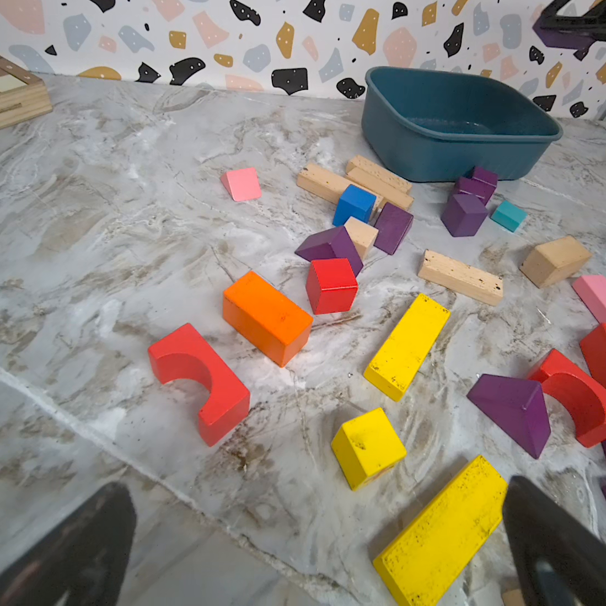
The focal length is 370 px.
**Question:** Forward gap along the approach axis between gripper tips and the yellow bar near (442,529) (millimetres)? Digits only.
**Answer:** 57

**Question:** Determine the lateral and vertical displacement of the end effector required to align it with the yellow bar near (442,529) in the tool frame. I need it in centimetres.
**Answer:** right 6.4, then down 10.5

